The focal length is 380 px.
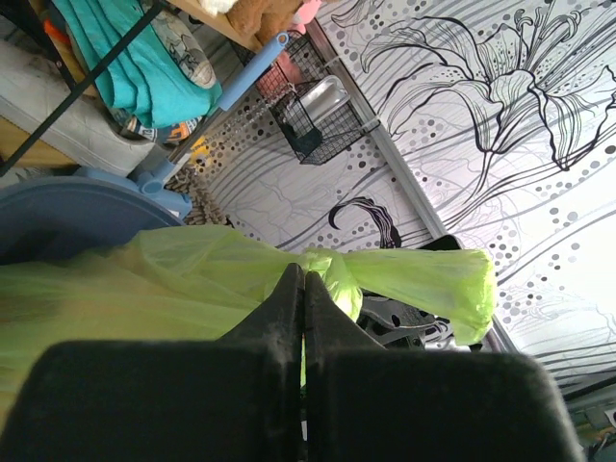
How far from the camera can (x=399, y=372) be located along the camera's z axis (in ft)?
0.110

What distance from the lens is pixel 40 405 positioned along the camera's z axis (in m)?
0.031

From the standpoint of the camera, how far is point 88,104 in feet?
1.853

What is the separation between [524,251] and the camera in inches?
29.37

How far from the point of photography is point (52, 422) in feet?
0.100

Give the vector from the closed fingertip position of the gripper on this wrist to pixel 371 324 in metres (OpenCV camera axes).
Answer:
(0.041, 0.039, 0.081)

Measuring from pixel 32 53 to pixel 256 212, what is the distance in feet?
1.756

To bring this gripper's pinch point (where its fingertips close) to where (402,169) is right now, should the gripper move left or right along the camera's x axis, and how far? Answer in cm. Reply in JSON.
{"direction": "right", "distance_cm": 20.5}

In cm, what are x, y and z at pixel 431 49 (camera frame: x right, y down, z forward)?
(25.3, -38.3, 75.6)

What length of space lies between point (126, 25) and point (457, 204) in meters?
0.659

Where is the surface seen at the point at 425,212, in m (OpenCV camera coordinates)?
(0.252, -0.053, 0.798)

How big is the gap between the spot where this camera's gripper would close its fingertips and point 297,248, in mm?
781

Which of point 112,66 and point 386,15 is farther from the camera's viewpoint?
point 386,15

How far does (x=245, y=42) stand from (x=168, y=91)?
0.475ft

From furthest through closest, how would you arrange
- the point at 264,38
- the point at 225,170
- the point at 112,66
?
the point at 225,170 > the point at 264,38 > the point at 112,66

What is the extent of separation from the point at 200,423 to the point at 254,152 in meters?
0.943

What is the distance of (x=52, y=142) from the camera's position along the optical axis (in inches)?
23.45

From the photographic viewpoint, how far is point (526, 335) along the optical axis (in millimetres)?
766

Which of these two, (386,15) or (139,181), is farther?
(386,15)

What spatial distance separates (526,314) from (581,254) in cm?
15.5

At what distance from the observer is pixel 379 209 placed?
33.21 inches

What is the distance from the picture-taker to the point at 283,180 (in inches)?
36.20

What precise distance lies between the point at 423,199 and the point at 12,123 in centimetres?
74.2

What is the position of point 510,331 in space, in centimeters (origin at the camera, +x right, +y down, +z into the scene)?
(42.5, 19.8, 77.6)

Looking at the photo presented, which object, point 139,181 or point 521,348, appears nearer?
point 139,181

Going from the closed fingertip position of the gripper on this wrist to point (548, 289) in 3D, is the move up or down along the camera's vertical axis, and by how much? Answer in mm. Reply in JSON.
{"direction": "down", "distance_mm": 89}

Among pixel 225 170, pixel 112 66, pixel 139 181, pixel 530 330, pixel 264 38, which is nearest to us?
pixel 112 66
